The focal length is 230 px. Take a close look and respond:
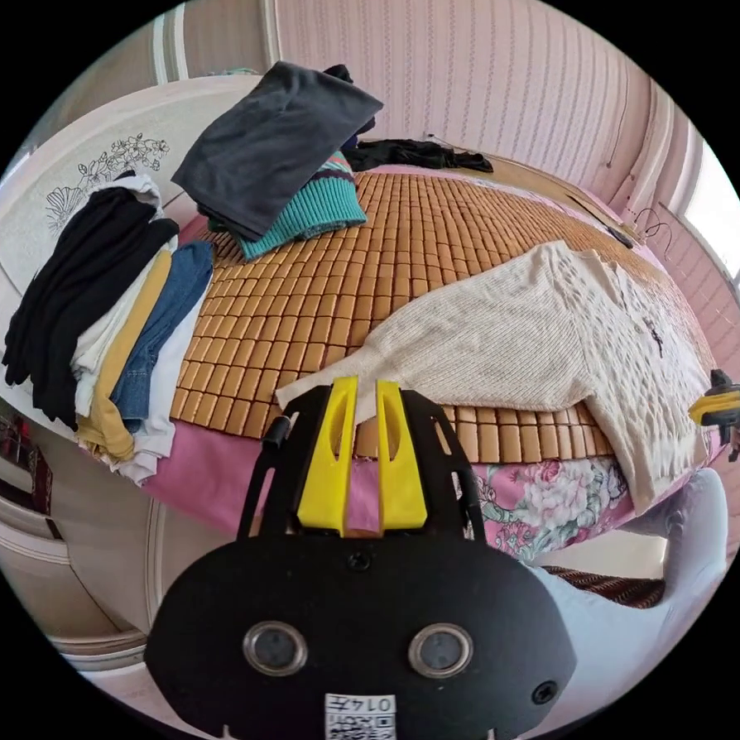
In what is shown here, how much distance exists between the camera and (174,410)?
254 mm

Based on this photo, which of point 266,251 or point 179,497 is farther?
point 266,251

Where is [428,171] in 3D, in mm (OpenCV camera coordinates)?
(224, -761, 688)

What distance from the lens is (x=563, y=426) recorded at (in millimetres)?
231

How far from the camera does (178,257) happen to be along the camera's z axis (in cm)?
28.7

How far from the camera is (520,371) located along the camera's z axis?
265 millimetres

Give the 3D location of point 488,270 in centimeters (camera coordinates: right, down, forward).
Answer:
(20.9, -17.7, 35.9)

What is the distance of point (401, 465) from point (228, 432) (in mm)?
250

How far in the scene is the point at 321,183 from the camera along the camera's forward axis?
1.202 ft

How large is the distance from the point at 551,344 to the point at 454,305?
0.529ft

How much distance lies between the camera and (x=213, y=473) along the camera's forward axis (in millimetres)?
225

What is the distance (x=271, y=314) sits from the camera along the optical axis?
32.6 cm

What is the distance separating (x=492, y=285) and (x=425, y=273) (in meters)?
0.115

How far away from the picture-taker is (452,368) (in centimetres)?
26.7

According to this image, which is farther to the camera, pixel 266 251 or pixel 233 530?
pixel 266 251

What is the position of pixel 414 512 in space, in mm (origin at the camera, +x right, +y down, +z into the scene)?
(13, 42, 61)

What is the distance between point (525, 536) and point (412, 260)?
0.432 meters

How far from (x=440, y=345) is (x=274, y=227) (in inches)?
15.00

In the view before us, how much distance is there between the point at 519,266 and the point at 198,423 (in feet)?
1.945

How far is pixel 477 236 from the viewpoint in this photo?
1.409 feet

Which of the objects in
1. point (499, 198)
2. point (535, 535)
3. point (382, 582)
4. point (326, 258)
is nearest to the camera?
point (382, 582)

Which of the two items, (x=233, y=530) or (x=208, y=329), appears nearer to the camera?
(x=233, y=530)

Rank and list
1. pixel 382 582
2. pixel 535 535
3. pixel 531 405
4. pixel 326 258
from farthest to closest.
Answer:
pixel 326 258, pixel 531 405, pixel 535 535, pixel 382 582
